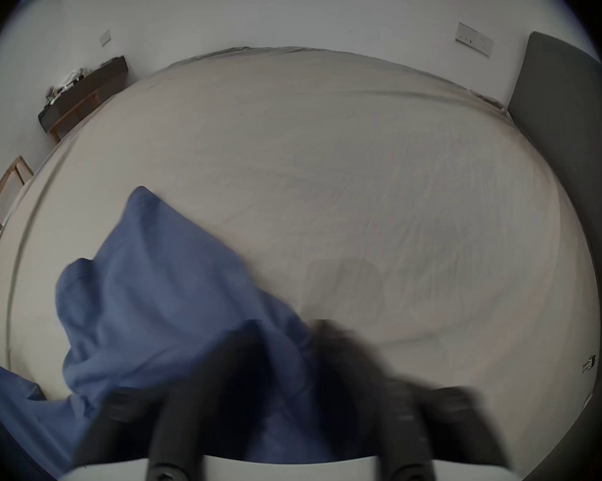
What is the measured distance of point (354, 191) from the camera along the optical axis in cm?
16.7

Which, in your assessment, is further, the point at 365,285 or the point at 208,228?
the point at 208,228

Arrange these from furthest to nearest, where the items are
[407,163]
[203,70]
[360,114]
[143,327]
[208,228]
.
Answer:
[203,70], [360,114], [407,163], [208,228], [143,327]

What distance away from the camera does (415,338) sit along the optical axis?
0.352 ft

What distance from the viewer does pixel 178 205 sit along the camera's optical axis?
16.1 centimetres

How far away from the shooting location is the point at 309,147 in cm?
19.8

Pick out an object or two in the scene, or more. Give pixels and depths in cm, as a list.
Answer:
- blue cloth (158, 287): 11.8 cm

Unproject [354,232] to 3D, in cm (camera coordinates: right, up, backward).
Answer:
(3.9, 0.6, -14.6)

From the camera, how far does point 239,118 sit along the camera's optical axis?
0.785 ft

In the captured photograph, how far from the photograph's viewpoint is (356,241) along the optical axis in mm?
143

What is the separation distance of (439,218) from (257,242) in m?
0.156

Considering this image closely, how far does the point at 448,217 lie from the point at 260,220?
0.166 metres

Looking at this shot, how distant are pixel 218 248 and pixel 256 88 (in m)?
0.345

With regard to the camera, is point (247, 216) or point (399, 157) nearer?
point (247, 216)

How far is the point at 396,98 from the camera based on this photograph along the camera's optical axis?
0.296 metres

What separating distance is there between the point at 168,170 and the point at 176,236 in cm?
10.3

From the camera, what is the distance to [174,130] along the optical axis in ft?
0.775

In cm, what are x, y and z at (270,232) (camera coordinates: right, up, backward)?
(-2.2, 0.6, -14.6)
